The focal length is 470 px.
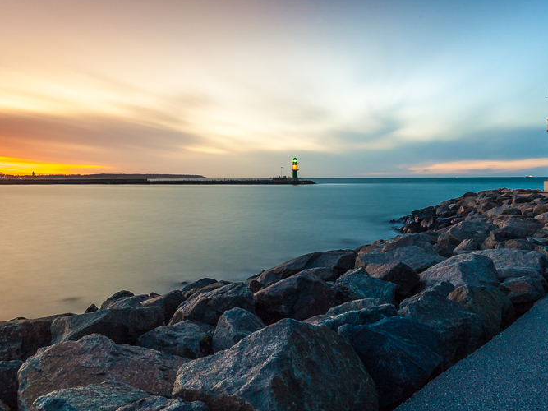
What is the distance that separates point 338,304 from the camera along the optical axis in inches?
206

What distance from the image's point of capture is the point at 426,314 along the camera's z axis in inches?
148

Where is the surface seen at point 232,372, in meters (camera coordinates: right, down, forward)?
(-0.23, 0.90, 2.45)

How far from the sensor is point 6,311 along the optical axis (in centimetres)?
937

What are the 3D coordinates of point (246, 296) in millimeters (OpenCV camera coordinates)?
(-312, 1003, 5086)

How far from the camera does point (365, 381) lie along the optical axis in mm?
2707

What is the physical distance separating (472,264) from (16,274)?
488 inches

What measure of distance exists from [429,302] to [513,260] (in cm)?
278

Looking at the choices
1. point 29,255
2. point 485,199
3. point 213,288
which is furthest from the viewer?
point 485,199

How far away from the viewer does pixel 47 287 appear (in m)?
11.4

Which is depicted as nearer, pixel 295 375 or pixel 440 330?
pixel 295 375

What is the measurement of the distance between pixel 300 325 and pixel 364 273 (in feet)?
10.9

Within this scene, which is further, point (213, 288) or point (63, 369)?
point (213, 288)

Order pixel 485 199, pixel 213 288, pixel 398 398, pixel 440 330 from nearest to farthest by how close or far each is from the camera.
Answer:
1. pixel 398 398
2. pixel 440 330
3. pixel 213 288
4. pixel 485 199

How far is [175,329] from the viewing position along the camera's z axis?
173 inches

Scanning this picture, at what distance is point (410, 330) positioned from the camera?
335cm

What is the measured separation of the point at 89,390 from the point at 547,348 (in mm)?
3306

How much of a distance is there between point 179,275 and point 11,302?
4250mm

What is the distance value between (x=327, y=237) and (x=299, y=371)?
18094mm

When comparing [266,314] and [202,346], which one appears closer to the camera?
[202,346]

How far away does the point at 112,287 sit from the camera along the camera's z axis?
11.5m

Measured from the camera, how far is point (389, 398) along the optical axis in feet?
9.32

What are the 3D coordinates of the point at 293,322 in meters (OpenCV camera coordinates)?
(0.11, 0.68, 2.69)
